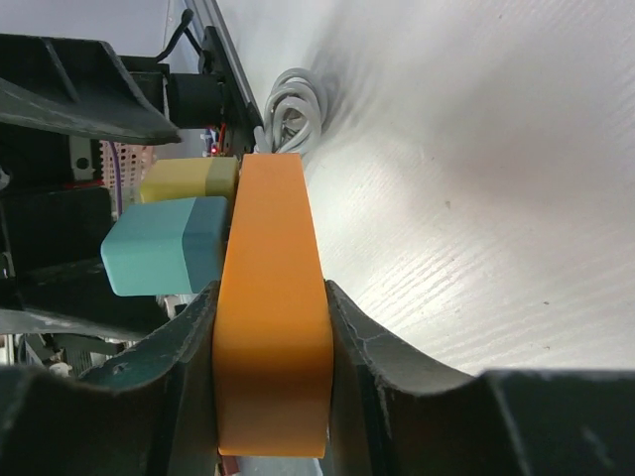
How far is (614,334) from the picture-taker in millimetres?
177

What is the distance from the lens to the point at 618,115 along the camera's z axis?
16.6 cm

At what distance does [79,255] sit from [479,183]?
0.20 metres

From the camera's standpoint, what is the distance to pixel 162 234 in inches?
6.12

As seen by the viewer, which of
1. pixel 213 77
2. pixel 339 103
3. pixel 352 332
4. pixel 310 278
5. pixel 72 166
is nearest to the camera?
pixel 352 332

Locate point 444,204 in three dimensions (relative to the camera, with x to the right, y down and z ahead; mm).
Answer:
(69, -18, 243)

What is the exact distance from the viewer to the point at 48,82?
0.16 meters

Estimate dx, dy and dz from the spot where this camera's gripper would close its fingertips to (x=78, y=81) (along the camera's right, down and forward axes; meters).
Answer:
(-0.081, -0.081, 0.017)

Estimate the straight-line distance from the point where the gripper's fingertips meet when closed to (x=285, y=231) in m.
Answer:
0.02

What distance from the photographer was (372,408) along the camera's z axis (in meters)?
0.07

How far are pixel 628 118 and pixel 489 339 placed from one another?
11.7cm

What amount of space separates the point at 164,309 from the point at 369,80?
0.637 ft

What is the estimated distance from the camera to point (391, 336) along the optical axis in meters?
0.10

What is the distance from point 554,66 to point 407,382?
0.557ft

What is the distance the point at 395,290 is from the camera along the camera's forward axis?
0.943 feet

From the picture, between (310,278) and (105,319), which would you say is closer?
(310,278)

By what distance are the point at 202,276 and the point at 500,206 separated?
0.14m

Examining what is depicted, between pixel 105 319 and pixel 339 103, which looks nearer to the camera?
pixel 105 319

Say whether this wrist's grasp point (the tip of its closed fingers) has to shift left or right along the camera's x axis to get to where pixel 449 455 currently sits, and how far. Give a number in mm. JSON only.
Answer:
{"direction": "right", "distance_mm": 30}

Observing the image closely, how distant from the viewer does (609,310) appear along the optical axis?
0.18m

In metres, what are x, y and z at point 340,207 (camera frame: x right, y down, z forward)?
(0.017, -0.023, 0.330)

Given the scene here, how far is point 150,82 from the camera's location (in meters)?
0.42

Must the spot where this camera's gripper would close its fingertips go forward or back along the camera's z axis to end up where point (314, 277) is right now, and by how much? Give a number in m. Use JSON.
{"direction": "back", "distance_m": 0.020}

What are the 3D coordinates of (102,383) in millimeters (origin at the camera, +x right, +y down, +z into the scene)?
(-33, 23, 63)

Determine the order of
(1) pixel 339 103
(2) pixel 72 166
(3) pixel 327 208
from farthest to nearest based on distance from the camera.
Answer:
(3) pixel 327 208
(1) pixel 339 103
(2) pixel 72 166

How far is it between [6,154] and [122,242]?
86 mm

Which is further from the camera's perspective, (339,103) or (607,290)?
(339,103)
